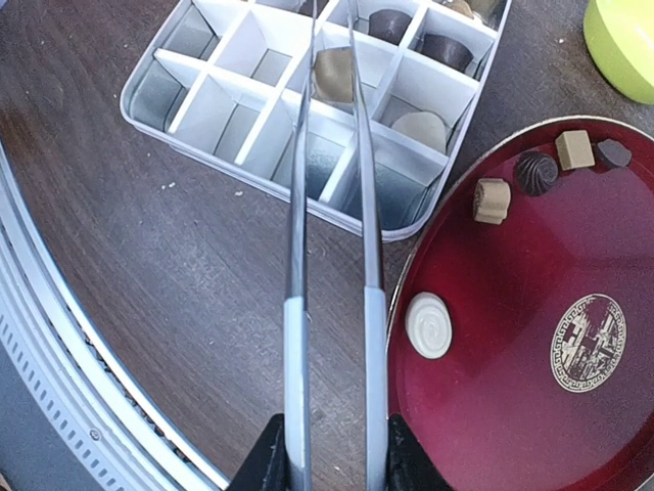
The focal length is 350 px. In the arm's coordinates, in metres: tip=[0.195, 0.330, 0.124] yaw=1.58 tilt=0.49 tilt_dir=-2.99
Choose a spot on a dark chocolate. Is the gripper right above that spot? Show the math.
Dark chocolate: at (536, 169)
Going straight down, the gripper lands at: (351, 345)
Error right in the image ~ 0.114 m
Error up in the image ~ 0.102 m
Image right, in the arm's axes = (cos(yaw), sin(yaw)) = (cos(1.58), sin(1.58)) = (-0.009, 1.000)
Image up, in the arm's axes = (-sin(yaw), cos(yaw)) = (-1.000, -0.009)
Move = error right * image right + error up * image up = 0.114 * (-0.009, 1.000) + 0.102 * (-1.000, -0.009) = (-0.103, 0.113) m
New position = tip + move = (0.195, 0.330) + (-0.103, 0.113) = (0.092, 0.443) m
Distance to move = sqrt((-0.103)**2 + 0.113**2) = 0.153 m
Lined up (within 0.02 m)? 0.153 >= 0.02, so no
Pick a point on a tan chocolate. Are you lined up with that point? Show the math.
Tan chocolate: at (573, 143)
Going straight down, the gripper lands at: (351, 345)
Error right in the image ~ 0.144 m
Error up in the image ~ 0.119 m
Image right, in the arm's axes = (cos(yaw), sin(yaw)) = (cos(1.58), sin(1.58)) = (-0.009, 1.000)
Image up, in the arm's axes = (-sin(yaw), cos(yaw)) = (-1.000, -0.009)
Move = error right * image right + error up * image up = 0.144 * (-0.009, 1.000) + 0.119 * (-1.000, -0.009) = (-0.120, 0.143) m
New position = tip + move = (0.195, 0.330) + (-0.120, 0.143) = (0.075, 0.473) m
Distance to move = sqrt((-0.120)**2 + 0.143**2) = 0.187 m
Lined up (within 0.02 m)? 0.187 >= 0.02, so no
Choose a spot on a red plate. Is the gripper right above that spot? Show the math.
Red plate: at (501, 423)
Going straight down, the gripper lands at: (351, 345)
Error right in the image ~ 0.100 m
Error up in the image ~ -0.060 m
Image right, in the arm's axes = (cos(yaw), sin(yaw)) = (cos(1.58), sin(1.58)) = (-0.009, 1.000)
Image up, in the arm's axes = (-sin(yaw), cos(yaw)) = (-1.000, -0.009)
Move = error right * image right + error up * image up = 0.100 * (-0.009, 1.000) + (-0.060) * (-1.000, -0.009) = (0.059, 0.101) m
New position = tip + move = (0.195, 0.330) + (0.059, 0.101) = (0.254, 0.431) m
Distance to move = sqrt(0.059**2 + 0.101**2) = 0.117 m
Lined up (within 0.02 m)? 0.117 >= 0.02, so no
